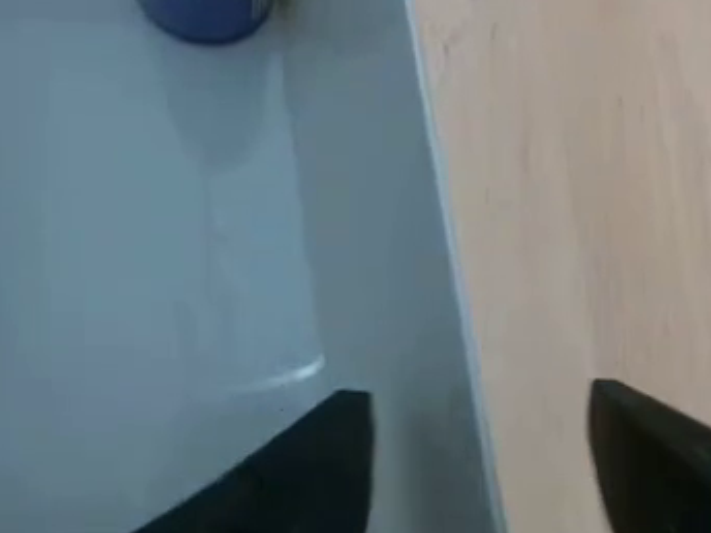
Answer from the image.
Check if the spot at pixel (104, 176) is closer to camera than the spot at pixel (552, 100). -> Yes
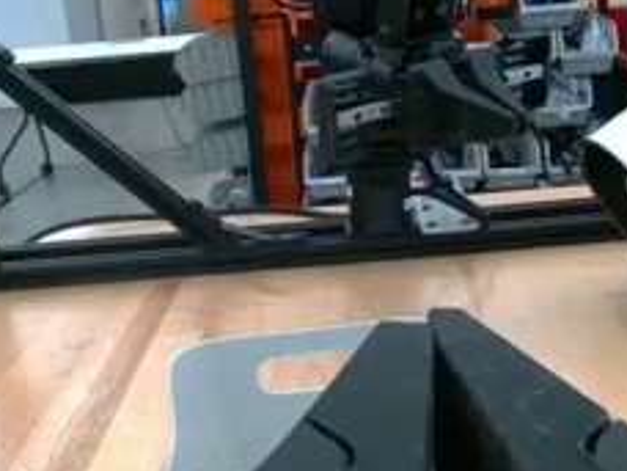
Check if the spot at pixel (86, 155) is closer to camera than the spot at pixel (202, 136). -> Yes
